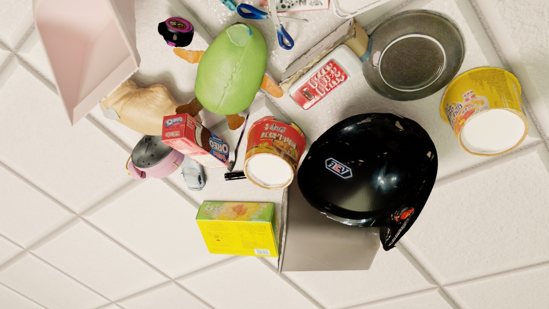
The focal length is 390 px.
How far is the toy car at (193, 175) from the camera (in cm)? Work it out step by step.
Opposite edges: (188, 156), (195, 190)
Actual size ≈ 8.7 cm
Size in the image = √((195 - 188)² + (190 - 156)²) = 35 px
Distance from the camera = focal length · actual size / size in the image = 390 · 8.7 / 35 = 96.9 cm
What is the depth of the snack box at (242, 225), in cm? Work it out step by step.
Opposite edges: (197, 223), (277, 225)
Actual size ≈ 22.2 cm
Size in the image = √((277 - 197)² + (225 - 223)²) = 80 px
Distance from the camera = focal length · actual size / size in the image = 390 · 22.2 / 80 = 108.2 cm
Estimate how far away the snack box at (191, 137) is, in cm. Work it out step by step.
Opposite edges: (162, 120), (228, 160)
Actual size ≈ 16.6 cm
Size in the image = √((228 - 162)² + (160 - 120)²) = 77 px
Distance from the camera = focal length · actual size / size in the image = 390 · 16.6 / 77 = 84.1 cm
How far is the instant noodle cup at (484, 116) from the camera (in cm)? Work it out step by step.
Opposite edges: (484, 66), (484, 155)
Actual size ≈ 16.1 cm
Size in the image = 155 - 66 = 89 px
Distance from the camera = focal length · actual size / size in the image = 390 · 16.1 / 89 = 70.6 cm
